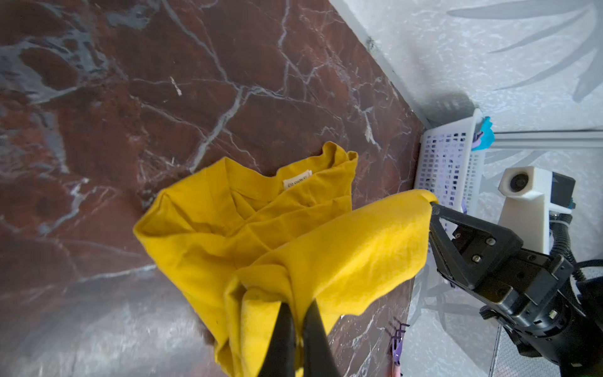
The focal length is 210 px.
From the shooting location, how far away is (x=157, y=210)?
0.482 ft

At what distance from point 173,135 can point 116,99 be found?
36mm

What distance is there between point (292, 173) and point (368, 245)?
0.136 meters

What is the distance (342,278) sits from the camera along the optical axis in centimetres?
10.3

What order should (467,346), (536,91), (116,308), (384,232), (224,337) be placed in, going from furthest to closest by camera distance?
(467,346), (536,91), (224,337), (116,308), (384,232)

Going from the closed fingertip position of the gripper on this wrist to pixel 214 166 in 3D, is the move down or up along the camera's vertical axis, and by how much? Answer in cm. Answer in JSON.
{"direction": "up", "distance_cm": 6.7}

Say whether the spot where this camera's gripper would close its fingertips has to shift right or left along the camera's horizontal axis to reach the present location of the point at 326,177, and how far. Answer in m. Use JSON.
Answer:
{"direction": "right", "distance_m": 0.034}

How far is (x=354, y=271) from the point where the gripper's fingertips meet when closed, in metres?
0.034

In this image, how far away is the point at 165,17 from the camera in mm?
142

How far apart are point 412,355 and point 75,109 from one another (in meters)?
0.919

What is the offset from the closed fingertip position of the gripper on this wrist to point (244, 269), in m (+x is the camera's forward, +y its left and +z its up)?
(0.003, 0.025, 0.016)

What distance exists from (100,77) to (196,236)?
0.110m

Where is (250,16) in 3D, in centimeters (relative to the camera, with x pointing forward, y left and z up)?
(18.2, 4.3, 13.8)

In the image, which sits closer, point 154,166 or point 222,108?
point 154,166

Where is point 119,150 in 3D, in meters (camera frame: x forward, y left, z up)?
(0.135, 0.116, 0.022)

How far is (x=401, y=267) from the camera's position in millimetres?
127

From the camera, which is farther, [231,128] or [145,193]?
[231,128]

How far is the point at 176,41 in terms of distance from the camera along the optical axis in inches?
5.82

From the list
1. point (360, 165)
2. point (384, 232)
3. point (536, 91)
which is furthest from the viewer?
point (536, 91)

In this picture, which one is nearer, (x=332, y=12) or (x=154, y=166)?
(x=154, y=166)

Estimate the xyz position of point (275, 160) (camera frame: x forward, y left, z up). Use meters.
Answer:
(0.222, 0.025, 0.027)

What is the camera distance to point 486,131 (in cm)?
49.5

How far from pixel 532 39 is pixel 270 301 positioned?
0.467 meters

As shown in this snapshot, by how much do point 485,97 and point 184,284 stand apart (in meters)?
0.615

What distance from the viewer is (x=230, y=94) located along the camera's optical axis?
0.180m

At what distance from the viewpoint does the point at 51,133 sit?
11.5 centimetres

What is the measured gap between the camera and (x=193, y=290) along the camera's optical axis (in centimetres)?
16.5
